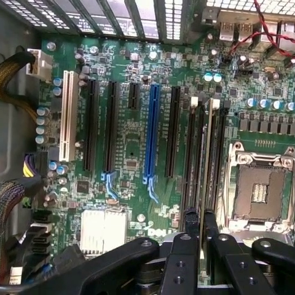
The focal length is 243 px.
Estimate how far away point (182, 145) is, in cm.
24.8
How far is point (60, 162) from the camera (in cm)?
24.4
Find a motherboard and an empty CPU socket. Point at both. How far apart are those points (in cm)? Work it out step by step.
Motherboard: pixel (132, 154), depth ≈ 24.7 cm
Empty CPU socket: pixel (258, 185), depth ≈ 25.2 cm
Gap in the image plane ≈ 13.5 cm
Depth gap = 25.2 − 24.7 = 0.5 cm
Straight-line distance = √(gap in the image plane² + depth gap²) = √(13.5² + 0.5²) = 13.5 cm
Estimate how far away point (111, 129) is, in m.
0.235
